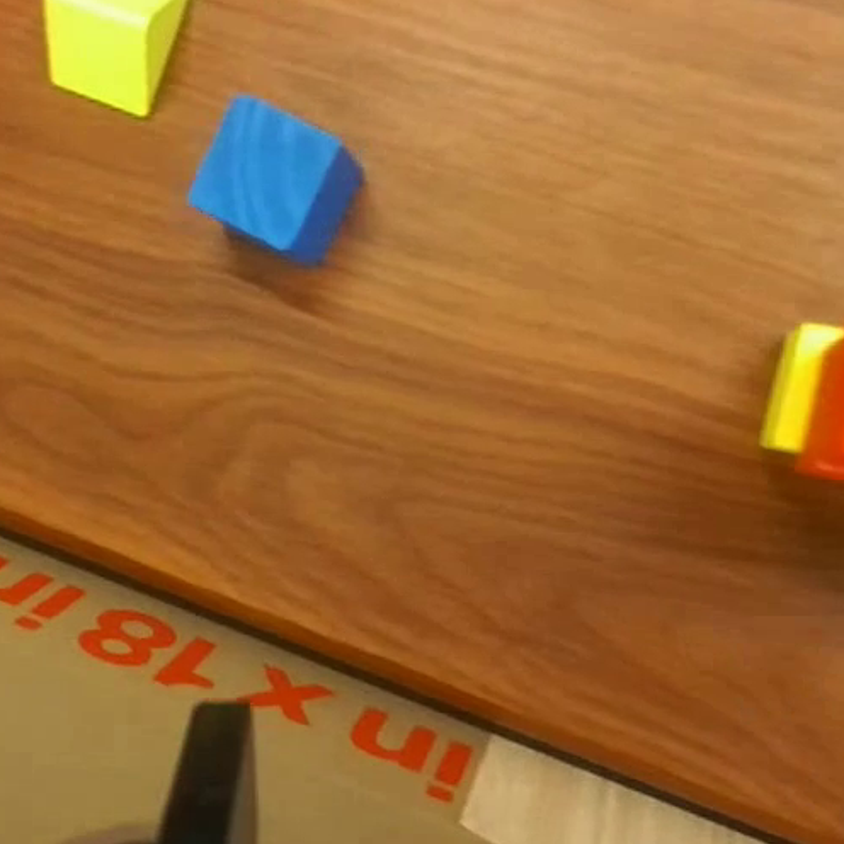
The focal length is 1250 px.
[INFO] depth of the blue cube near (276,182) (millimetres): 302
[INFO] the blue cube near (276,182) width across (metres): 0.036
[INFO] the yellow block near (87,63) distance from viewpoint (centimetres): 32.8
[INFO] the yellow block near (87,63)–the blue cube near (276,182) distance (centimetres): 7.1
